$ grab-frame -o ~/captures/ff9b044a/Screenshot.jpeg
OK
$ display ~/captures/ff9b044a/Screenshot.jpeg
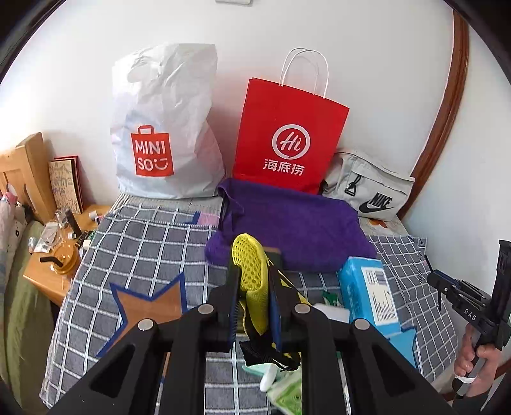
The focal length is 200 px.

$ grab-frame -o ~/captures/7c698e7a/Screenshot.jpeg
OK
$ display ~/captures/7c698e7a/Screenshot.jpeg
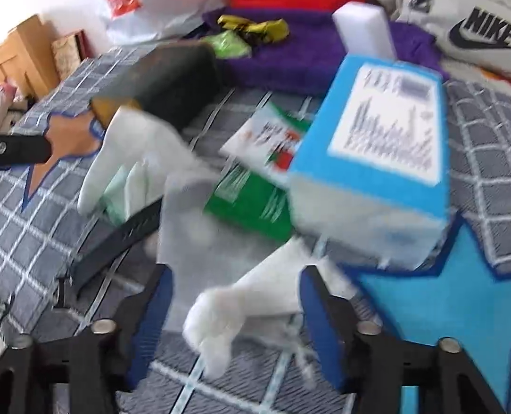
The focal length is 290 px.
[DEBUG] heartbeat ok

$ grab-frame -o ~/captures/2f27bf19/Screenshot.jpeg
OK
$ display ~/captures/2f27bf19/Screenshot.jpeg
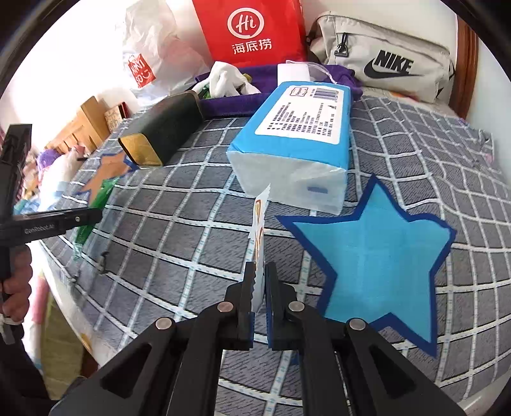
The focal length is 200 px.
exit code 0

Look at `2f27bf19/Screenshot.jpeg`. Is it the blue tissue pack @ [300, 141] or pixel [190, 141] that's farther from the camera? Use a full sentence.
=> Of the two, the blue tissue pack @ [300, 141] and pixel [190, 141], the farther is pixel [190, 141].
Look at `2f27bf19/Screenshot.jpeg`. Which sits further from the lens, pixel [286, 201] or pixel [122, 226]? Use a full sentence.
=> Of pixel [122, 226] and pixel [286, 201], the more distant from the viewpoint is pixel [122, 226].
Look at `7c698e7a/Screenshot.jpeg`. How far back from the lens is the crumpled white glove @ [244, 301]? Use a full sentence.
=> From the lens, the crumpled white glove @ [244, 301] is about 14.8 centimeters away.
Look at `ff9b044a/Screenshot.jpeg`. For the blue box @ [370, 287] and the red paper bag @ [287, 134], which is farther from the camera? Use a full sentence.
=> For the blue box @ [370, 287] versus the red paper bag @ [287, 134], the deeper object is the red paper bag.
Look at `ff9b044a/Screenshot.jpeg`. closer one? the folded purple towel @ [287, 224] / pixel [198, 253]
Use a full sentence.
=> Of pixel [198, 253] and the folded purple towel @ [287, 224], the one nearer the lens is pixel [198, 253].
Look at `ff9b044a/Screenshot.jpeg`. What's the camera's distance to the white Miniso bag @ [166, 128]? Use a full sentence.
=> From where the picture was taken, the white Miniso bag @ [166, 128] is about 27.5 centimeters away.
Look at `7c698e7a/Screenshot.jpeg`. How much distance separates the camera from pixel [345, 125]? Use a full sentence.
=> Pixel [345, 125] sits 16.2 centimeters from the camera.
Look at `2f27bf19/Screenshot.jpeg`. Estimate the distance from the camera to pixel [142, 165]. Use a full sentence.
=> Pixel [142, 165] appears at a camera distance of 25.7 centimeters.
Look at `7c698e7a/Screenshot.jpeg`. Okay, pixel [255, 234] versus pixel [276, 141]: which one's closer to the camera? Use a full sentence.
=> Of pixel [255, 234] and pixel [276, 141], the lower depth value goes to pixel [255, 234].
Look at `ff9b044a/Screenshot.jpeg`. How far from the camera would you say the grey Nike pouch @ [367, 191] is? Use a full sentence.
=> As far as I can tell, the grey Nike pouch @ [367, 191] is 47.5 centimeters from the camera.
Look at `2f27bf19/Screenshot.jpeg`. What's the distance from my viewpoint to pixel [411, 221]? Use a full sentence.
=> Pixel [411, 221] lies at roughly 13.0 centimeters from the camera.
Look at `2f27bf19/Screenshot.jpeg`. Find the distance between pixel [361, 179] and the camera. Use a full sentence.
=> Seen from the camera, pixel [361, 179] lies at a depth of 17.0 centimeters.
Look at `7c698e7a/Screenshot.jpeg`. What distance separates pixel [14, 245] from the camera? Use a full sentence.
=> Pixel [14, 245] lies at roughly 20.7 centimeters from the camera.
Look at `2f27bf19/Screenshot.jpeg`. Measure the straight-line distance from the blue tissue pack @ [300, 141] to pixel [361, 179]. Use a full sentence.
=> The direct distance between the blue tissue pack @ [300, 141] and pixel [361, 179] works out to 8.3 centimeters.
